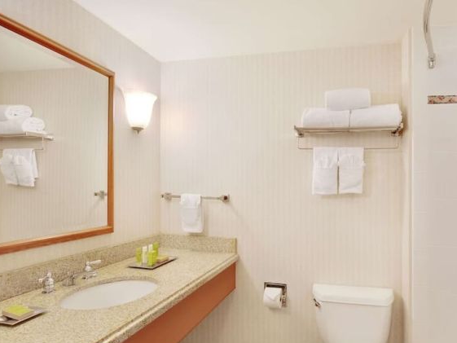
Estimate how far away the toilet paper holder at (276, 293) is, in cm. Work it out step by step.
Endpoints: (275, 282), (275, 308)
Actual size ≈ 17.5 cm
Apparent size = 308 - 282 = 26 px
Focal length ≈ 300 px
Distance from the camera = focal length × actual size / apparent size = 300 × 17.5 / 26 = 201.9 cm
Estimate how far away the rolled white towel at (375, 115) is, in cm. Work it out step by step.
Endpoints: (349, 116), (401, 115)
Actual size ≈ 30.5 cm
Apparent size = √((401 - 349)² + (116 - 115)²) = 52 px
Distance from the camera = focal length × actual size / apparent size = 300 × 30.5 / 52 = 176.0 cm
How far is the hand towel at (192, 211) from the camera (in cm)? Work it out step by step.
Endpoints: (190, 193), (192, 233)
Actual size ≈ 28.3 cm
Apparent size = √((192 - 190)² + (233 - 193)²) = 40 px
Distance from the camera = focal length × actual size / apparent size = 300 × 28.3 / 40 = 212.2 cm
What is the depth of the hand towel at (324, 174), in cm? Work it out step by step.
Endpoints: (324, 147), (324, 195)
Actual size ≈ 30.5 cm
Apparent size = 195 - 147 = 48 px
Distance from the camera = focal length × actual size / apparent size = 300 × 30.5 / 48 = 190.6 cm
